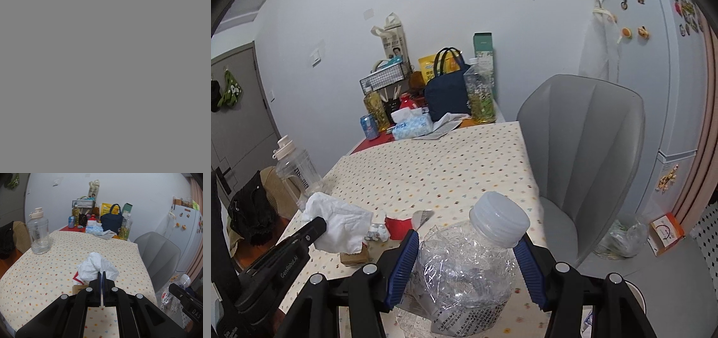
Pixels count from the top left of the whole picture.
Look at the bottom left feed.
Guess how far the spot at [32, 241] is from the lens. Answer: 27.7 centimetres
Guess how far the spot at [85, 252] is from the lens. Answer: 40.4 centimetres
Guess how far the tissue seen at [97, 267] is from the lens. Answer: 12.0 centimetres
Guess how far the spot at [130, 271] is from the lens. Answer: 34.6 centimetres
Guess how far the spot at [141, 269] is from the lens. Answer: 36.6 centimetres
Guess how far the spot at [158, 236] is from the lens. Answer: 59.2 centimetres
